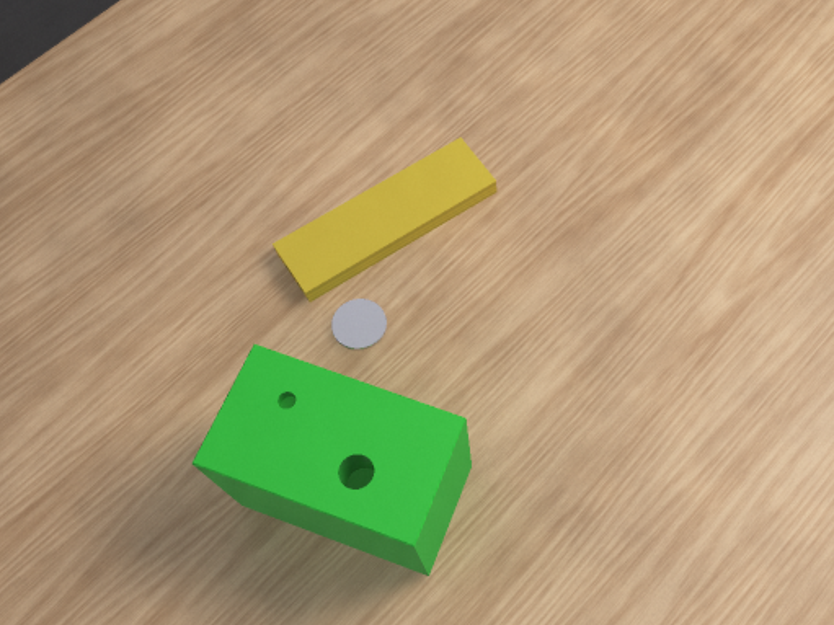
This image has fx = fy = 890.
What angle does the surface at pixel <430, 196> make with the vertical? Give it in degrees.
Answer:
90°.
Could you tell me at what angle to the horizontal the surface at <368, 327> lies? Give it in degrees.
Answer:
0°.
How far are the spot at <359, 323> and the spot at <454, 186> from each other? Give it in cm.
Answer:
7.3 cm.
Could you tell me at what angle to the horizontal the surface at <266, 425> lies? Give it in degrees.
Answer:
0°.
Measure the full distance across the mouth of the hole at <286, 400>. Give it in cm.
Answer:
0.6 cm.
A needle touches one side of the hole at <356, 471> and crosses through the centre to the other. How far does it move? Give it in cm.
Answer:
1.2 cm.
